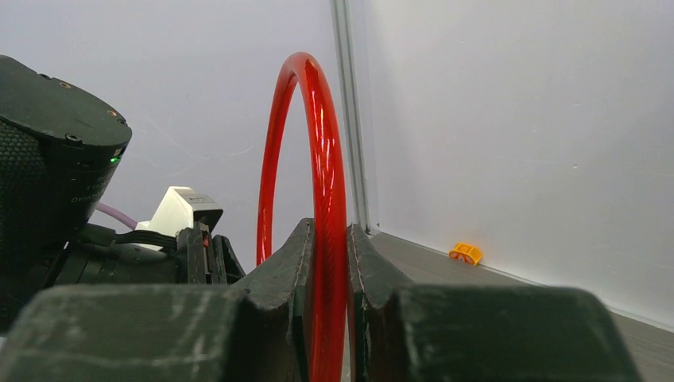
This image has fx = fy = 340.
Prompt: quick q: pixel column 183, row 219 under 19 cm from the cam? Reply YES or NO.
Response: NO

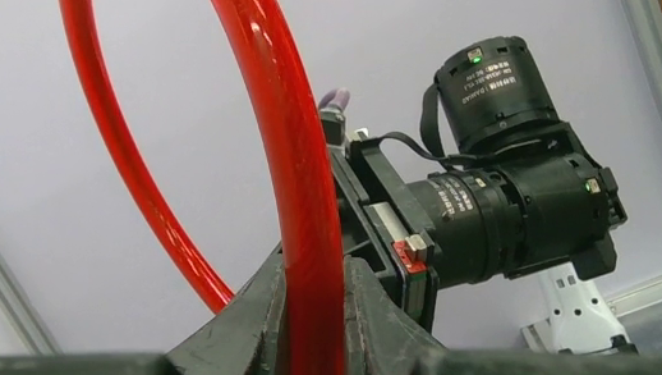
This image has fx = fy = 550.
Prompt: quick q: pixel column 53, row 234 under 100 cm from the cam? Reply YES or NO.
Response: YES

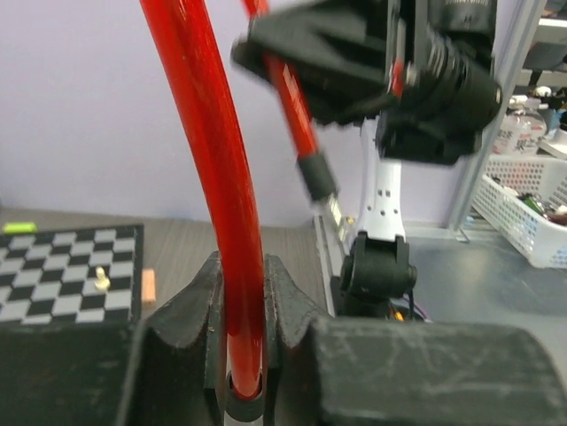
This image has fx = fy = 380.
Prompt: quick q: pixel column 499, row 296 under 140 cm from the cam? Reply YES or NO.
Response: YES

